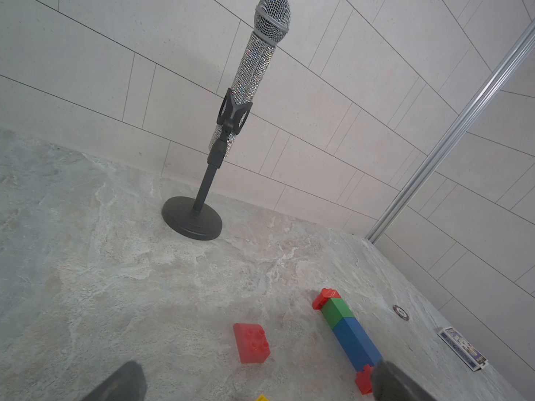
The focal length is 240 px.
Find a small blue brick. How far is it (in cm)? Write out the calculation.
Pixel: (358, 347)
Edge pixels: (344, 350), (368, 336)
Size in pixels = √((368 − 344)² + (350 − 336)²) = 28 px
Real size ≈ 4.2 cm
Distance = focal length × real size / size in pixels = 240 × 4.2 / 28 = 36.0 cm
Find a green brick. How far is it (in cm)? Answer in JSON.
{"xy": [334, 311], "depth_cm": 40.5}
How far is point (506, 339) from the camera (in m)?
0.61
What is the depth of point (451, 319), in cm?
70.6
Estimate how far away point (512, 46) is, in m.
0.65
